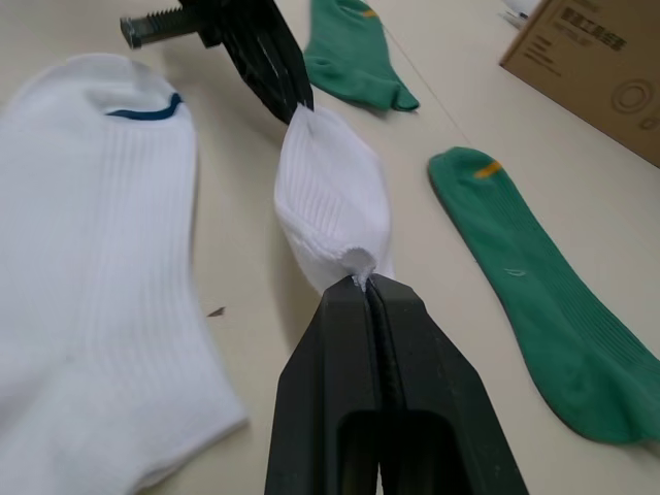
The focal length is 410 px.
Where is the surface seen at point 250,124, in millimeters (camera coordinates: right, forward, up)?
(-46, 230, 70)

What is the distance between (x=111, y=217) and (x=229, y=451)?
99mm

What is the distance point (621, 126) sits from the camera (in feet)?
1.528

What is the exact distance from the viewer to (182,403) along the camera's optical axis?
0.128m

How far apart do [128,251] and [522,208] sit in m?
0.246

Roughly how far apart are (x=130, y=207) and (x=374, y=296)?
0.412 ft

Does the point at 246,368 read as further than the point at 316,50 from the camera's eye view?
No

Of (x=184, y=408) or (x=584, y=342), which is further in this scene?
(x=584, y=342)

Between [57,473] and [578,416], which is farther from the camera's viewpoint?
[578,416]

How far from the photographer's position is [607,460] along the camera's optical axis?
0.180 m

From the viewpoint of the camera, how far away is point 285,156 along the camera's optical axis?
0.492ft

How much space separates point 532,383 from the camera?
193 millimetres

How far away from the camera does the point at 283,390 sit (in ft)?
0.209

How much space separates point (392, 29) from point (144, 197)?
359mm

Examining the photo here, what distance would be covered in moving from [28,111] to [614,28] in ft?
1.689

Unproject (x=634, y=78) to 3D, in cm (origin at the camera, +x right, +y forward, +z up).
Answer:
(33.6, 43.4, 18.5)

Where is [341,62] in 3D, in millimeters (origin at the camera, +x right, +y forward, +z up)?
(10, 318, 147)

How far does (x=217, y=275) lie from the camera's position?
0.535ft

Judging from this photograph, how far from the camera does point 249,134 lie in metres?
0.224

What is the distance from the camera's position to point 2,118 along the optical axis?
0.167m

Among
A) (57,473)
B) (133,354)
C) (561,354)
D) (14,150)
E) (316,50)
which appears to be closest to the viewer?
(57,473)

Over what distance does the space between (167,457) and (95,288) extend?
0.062 metres

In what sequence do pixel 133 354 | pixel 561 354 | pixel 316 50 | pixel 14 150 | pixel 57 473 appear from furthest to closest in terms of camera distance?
pixel 316 50
pixel 561 354
pixel 14 150
pixel 133 354
pixel 57 473
